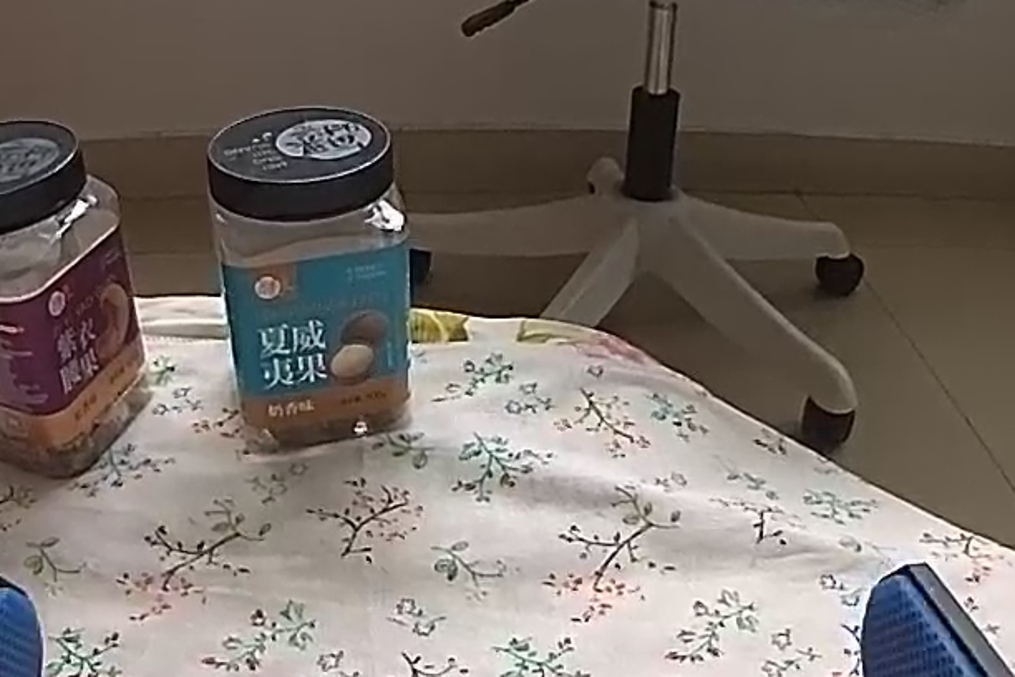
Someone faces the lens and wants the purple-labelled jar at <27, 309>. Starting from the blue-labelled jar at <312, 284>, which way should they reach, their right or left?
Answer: Right
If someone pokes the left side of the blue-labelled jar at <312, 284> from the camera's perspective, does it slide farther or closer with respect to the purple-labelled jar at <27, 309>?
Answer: Farther
